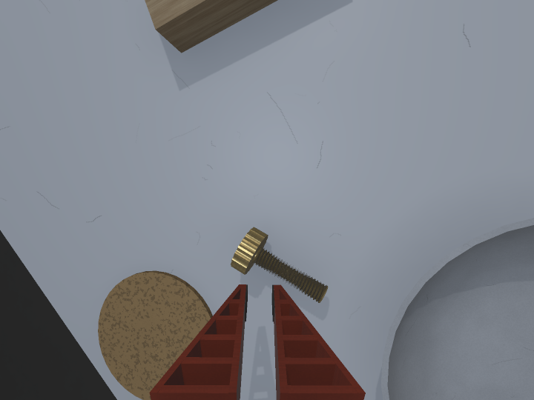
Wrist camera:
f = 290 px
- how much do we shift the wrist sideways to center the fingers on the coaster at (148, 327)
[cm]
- Around 8.4 centimeters left.
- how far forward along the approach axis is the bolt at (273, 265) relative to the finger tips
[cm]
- 1.9 centimeters or so.
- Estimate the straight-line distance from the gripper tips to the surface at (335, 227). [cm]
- The surface at (335, 227) is 6.4 centimeters away.
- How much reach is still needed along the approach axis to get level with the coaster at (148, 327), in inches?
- Around 1.3 inches to go.
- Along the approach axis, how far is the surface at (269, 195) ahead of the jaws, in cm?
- The surface at (269, 195): 5.4 centimeters.
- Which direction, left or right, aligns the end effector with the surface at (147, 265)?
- Easy: left.
